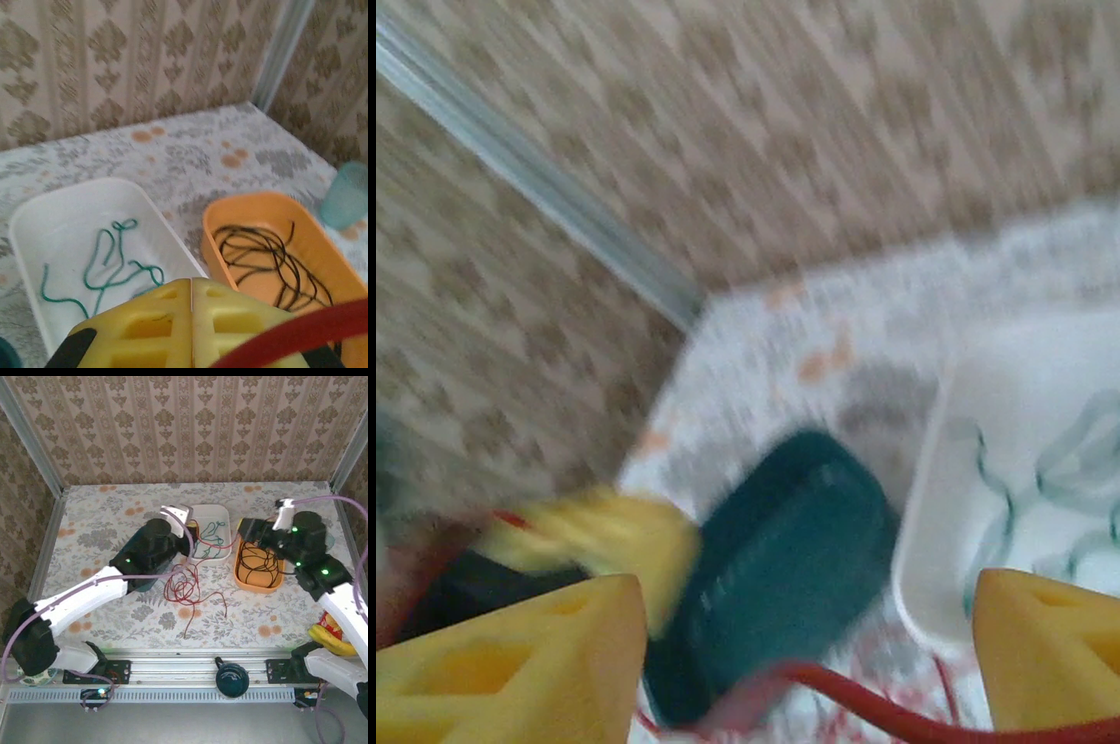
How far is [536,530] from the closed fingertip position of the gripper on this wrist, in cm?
14.8

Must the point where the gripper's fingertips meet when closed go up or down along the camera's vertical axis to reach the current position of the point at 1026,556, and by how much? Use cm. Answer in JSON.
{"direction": "down", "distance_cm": 8.9}

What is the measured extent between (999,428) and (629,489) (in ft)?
1.611

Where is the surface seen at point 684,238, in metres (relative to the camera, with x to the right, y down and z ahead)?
(-0.088, -0.188, 0.871)

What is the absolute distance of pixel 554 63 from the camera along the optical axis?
0.685m

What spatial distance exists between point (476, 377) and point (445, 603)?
64.8 centimetres

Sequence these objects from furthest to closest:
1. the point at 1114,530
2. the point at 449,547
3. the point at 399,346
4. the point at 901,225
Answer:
the point at 399,346 > the point at 901,225 > the point at 1114,530 > the point at 449,547

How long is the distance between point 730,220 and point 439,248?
36.0 centimetres

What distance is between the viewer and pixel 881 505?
42.2 centimetres

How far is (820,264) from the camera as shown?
79.7cm

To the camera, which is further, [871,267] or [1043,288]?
[871,267]

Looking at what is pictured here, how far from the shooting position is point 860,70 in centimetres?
54.0

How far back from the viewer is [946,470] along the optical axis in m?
0.425

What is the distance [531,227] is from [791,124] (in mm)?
415

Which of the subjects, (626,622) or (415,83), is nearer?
(626,622)

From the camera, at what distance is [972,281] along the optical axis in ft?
1.907

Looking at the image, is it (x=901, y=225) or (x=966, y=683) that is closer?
(x=966, y=683)

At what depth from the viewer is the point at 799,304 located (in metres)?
0.771

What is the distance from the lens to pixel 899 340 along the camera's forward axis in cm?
60.7

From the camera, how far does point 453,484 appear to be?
76.5 centimetres

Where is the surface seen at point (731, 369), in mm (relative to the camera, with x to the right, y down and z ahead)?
(-20, -3, 792)

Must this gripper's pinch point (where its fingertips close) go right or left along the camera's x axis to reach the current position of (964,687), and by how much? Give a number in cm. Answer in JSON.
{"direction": "right", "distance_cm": 12.9}

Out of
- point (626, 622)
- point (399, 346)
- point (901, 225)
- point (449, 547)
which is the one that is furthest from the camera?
point (399, 346)

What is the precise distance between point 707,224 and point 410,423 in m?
0.435

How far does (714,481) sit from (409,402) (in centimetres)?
37.4

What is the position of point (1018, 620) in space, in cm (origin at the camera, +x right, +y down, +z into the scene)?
(3.4, 3.2, 7.4)

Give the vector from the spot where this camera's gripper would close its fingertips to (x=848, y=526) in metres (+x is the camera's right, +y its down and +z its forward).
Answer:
(0.076, 0.096, 0.417)
